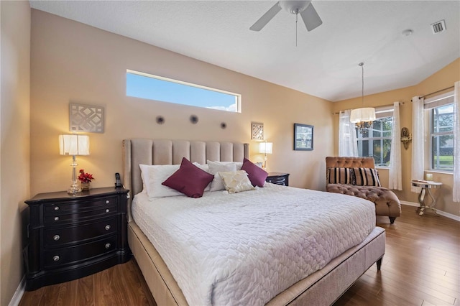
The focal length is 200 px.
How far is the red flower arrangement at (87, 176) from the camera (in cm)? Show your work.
Edges: (77, 177), (94, 177)
True span ≈ 19.5 cm
Span in pixels = 94 - 77 = 17 px
Depth = focal length · true span / span in pixels = 200 · 19.5 / 17 = 229.4 cm
